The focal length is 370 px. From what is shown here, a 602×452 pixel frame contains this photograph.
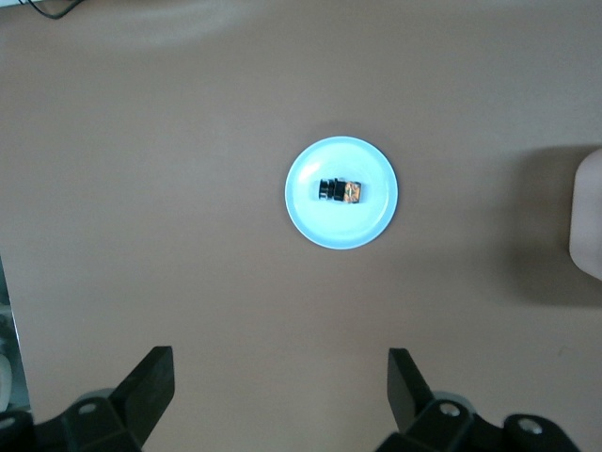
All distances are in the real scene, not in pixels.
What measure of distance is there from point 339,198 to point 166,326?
0.415 meters

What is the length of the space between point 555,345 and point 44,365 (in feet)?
3.198

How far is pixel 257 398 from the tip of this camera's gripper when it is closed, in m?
0.595

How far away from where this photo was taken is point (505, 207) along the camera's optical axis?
1.915 feet

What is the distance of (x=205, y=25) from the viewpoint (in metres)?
0.612

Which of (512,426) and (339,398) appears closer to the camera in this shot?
(512,426)

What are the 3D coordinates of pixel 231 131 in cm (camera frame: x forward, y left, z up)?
(63.1, 12.5, 17.1)

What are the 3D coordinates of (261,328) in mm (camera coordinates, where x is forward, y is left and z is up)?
(672, 77, -181)

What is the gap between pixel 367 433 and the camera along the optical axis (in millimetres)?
671

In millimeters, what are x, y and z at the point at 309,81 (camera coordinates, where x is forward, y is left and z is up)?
(600, -10, 245)

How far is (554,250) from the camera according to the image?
58.1 centimetres

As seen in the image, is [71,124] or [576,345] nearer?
[576,345]

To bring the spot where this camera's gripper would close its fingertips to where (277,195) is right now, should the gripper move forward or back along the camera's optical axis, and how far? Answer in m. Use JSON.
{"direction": "forward", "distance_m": 0.470}

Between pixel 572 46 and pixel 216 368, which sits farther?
pixel 216 368

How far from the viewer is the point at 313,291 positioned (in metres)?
0.649

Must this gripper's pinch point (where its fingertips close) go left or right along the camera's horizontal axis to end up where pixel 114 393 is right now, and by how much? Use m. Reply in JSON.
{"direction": "left", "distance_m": 0.050}

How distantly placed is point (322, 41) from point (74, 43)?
0.446 m

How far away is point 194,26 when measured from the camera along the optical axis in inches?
24.22

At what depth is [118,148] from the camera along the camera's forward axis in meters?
0.664

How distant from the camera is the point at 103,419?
9.9 cm

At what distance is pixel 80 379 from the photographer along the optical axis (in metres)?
0.745

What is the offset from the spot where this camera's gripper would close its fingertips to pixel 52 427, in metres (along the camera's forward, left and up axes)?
(-0.062, 0.061, 0.006)

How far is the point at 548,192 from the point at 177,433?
0.812 metres

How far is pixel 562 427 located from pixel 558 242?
1.055ft

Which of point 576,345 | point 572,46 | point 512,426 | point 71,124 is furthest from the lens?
point 71,124

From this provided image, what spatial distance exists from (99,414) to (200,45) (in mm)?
644

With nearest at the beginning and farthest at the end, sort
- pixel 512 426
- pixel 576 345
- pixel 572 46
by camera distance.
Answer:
pixel 512 426
pixel 572 46
pixel 576 345
